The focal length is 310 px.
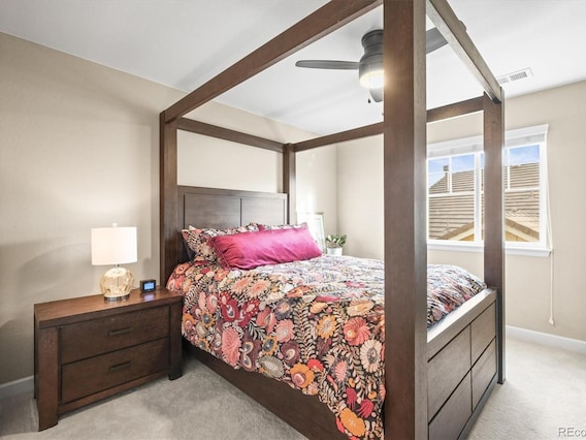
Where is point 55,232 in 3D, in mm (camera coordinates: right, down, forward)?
(-1781, 97, 2352)

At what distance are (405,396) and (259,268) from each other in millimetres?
1559

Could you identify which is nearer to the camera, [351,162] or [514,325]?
[514,325]

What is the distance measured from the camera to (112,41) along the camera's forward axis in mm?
2290

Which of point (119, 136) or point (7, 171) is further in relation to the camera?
point (119, 136)

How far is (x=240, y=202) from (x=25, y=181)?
1.82m

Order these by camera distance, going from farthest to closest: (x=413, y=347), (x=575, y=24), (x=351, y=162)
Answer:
(x=351, y=162)
(x=575, y=24)
(x=413, y=347)

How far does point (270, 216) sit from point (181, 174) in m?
1.15

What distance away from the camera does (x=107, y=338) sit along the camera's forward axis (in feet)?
6.81

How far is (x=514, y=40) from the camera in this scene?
2241 millimetres

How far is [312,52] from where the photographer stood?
241cm

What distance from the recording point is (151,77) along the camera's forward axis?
9.33ft

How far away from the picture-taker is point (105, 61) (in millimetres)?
2564

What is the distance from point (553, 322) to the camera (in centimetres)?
305

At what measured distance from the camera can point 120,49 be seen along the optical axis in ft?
7.83

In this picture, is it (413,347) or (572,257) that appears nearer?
(413,347)

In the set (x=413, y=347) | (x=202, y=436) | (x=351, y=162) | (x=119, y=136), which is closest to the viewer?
(x=413, y=347)

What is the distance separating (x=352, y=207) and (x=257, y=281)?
299 cm

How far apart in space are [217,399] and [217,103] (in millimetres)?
2805

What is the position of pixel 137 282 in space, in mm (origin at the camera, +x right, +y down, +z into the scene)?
(-1371, 552, 2770)

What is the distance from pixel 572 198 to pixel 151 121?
4013mm

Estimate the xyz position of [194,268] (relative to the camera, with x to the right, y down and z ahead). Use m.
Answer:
(-0.83, 0.41, 2.65)

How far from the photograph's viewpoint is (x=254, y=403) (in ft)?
6.81
